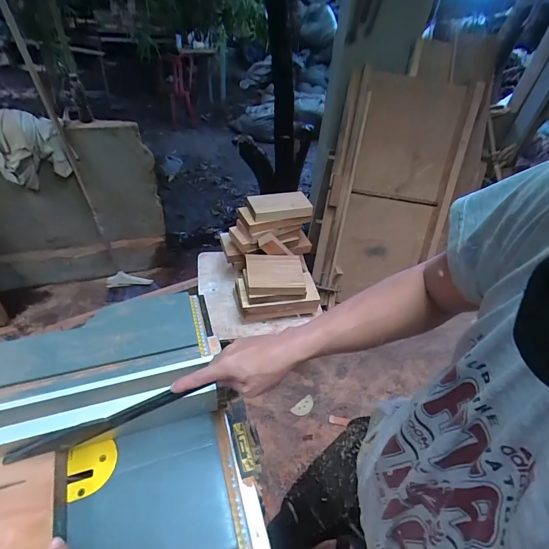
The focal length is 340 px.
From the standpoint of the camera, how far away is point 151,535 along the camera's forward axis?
476 mm

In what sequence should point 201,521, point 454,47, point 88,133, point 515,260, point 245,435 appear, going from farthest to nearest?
point 454,47 > point 88,133 > point 245,435 > point 201,521 > point 515,260

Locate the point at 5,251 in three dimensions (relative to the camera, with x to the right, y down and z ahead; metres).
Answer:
(-1.480, -0.126, 1.849)

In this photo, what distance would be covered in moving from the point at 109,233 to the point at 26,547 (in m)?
1.66

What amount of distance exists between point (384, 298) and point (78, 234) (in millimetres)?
1924

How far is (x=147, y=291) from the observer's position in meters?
2.01

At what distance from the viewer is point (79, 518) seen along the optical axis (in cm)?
47.3

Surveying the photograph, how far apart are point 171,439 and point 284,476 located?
962 mm

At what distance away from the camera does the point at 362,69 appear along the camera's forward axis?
1.73 m

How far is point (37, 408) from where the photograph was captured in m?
0.54

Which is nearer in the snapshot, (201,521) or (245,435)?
(201,521)

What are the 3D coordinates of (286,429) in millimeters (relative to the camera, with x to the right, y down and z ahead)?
(54, 687, 1485)

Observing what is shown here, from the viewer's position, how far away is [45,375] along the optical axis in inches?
24.89

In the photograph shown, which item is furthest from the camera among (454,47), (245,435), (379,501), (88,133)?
(454,47)

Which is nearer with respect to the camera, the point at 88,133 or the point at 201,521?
the point at 201,521

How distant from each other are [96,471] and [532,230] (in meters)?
0.63

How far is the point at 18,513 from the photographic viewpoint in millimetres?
445

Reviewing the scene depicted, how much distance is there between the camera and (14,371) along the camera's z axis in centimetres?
63.2

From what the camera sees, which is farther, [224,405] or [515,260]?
[224,405]

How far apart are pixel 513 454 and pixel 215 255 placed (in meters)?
1.48

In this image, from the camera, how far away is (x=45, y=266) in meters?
1.95

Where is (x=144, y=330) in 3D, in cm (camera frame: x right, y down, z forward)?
(-27.4, 11.7, 70.6)

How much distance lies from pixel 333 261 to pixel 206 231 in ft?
4.57
